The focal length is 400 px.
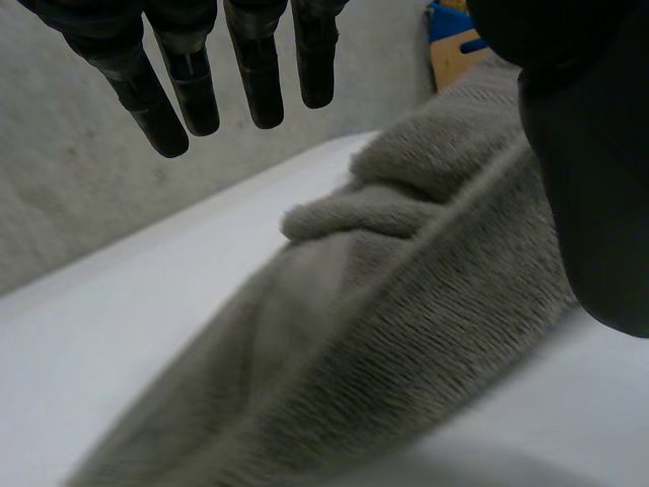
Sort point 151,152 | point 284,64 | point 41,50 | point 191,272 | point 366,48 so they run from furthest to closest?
point 366,48
point 284,64
point 151,152
point 41,50
point 191,272

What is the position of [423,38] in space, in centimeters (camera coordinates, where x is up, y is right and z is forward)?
(67.6, 31.6, 127.9)

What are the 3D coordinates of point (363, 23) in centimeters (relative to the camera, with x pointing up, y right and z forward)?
(59.9, 10.2, 106.2)

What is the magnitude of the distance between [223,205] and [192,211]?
7.6 centimetres

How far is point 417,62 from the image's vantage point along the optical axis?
125.7cm

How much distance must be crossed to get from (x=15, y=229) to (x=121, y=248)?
0.444 ft

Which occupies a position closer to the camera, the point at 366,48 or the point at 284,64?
the point at 284,64

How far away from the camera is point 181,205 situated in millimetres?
723

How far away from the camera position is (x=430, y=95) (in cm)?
132.5

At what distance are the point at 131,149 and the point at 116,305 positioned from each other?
358mm

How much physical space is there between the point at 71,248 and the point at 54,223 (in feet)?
0.14

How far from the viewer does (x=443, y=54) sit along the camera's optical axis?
48.62 inches

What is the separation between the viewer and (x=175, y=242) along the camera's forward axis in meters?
0.53

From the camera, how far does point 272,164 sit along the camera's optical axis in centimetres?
86.9

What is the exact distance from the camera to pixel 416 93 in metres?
1.26

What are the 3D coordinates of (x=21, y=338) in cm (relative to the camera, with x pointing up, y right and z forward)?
(-9.2, -30.6, 39.7)

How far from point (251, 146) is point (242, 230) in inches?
15.85

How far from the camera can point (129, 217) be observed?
26.00 inches

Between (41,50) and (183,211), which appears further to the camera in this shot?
(183,211)

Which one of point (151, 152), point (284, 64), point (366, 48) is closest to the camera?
point (151, 152)

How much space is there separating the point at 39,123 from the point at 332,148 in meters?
0.51

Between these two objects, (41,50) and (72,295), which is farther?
(41,50)

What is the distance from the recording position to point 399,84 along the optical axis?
46.93 inches
